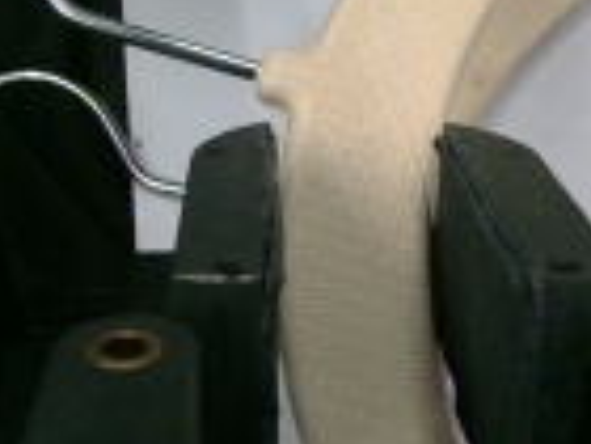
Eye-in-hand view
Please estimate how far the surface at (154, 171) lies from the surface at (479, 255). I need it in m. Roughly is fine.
0.09 meters

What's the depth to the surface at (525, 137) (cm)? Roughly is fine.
16 centimeters

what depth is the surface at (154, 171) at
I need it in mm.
164 millimeters

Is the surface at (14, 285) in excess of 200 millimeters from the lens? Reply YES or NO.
YES

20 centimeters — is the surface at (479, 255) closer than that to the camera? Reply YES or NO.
YES

